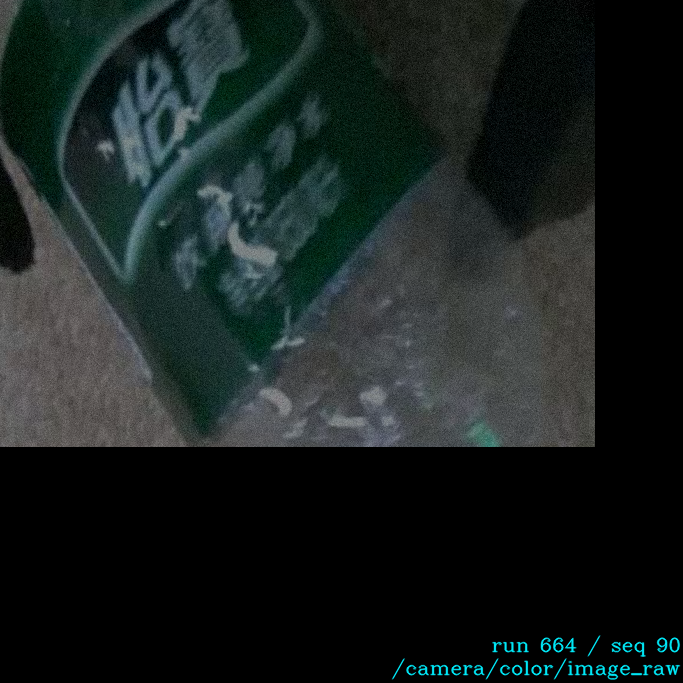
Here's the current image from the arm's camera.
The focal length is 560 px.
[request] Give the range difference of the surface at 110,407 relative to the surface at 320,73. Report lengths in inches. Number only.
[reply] 2.6
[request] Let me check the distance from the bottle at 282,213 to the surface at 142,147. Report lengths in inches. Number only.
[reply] 1.0
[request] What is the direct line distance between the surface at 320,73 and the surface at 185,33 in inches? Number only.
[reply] 0.9
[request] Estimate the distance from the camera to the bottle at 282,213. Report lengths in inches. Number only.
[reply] 3.7
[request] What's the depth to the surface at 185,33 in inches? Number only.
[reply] 3.8
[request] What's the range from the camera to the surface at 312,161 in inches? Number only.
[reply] 3.8
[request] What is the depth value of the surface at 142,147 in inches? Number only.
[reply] 3.8
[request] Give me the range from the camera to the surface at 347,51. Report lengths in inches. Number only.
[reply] 4.0
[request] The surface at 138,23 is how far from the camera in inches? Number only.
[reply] 3.8
